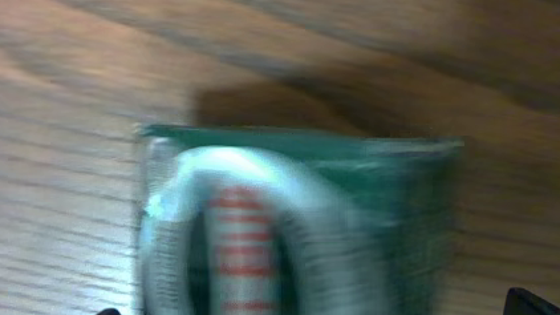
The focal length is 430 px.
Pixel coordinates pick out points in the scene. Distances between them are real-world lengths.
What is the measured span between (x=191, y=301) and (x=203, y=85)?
0.178ft

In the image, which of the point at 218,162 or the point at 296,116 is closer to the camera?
the point at 218,162

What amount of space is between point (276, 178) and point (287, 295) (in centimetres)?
2.3

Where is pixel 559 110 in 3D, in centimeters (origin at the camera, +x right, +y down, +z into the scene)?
(7.1, -1.2, 10.6)

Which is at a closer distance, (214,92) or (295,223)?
(295,223)

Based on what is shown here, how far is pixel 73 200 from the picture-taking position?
11.8 cm

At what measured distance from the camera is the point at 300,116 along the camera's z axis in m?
0.112

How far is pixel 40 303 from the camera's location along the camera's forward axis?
0.393ft

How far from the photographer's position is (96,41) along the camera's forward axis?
116mm

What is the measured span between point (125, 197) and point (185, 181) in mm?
36

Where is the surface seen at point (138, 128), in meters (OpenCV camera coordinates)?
(-0.037, -0.008, 0.116)

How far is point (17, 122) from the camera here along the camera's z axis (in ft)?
0.389

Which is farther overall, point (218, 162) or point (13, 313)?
point (13, 313)

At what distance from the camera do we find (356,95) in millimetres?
110

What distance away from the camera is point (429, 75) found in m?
0.109

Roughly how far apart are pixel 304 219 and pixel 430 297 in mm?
51

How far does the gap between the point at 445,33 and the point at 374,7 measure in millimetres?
19

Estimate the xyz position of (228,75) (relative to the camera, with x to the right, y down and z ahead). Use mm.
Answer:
(-13, -21, 113)

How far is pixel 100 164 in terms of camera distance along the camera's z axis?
0.384 feet

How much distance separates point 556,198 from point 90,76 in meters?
0.125

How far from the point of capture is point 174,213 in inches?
3.57
